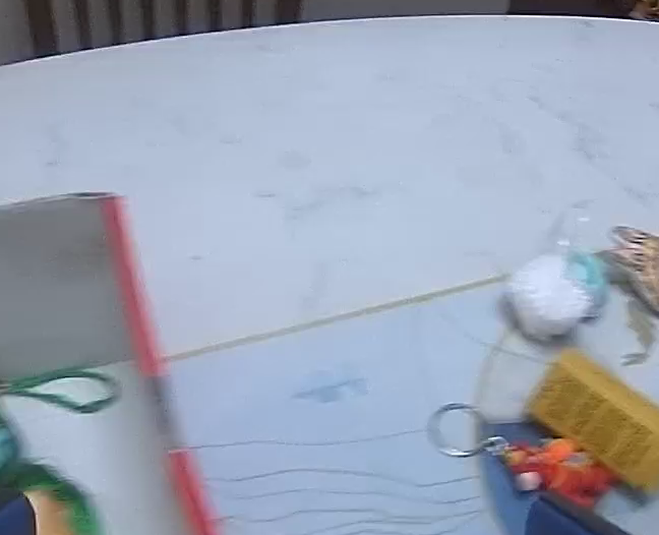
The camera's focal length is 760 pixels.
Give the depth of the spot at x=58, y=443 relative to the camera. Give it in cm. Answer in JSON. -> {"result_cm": 32.7}
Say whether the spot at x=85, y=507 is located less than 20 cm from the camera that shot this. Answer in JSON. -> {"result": false}
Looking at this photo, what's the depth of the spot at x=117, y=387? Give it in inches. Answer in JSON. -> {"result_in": 13.8}
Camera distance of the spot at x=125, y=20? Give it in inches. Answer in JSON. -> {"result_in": 44.1}
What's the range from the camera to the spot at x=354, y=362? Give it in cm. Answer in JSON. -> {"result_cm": 38.1}
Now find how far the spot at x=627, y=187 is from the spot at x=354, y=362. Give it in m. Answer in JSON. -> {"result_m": 0.264}
